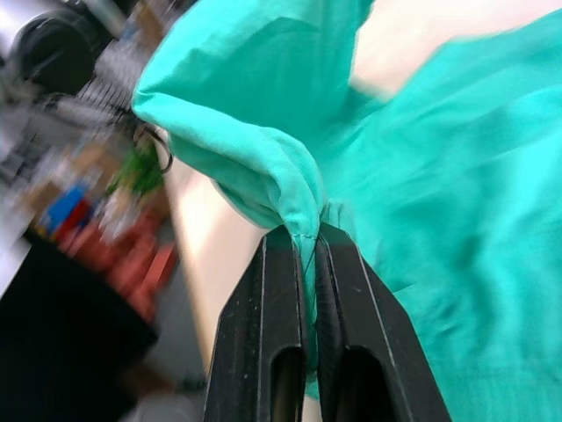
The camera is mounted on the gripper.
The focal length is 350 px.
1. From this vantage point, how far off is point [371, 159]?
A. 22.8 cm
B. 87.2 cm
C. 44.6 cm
A. 22.8 cm
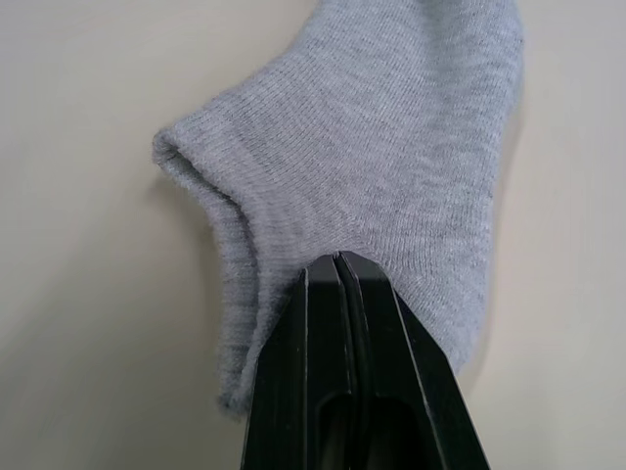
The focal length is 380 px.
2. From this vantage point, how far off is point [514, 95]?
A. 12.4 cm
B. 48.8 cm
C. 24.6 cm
A. 12.4 cm
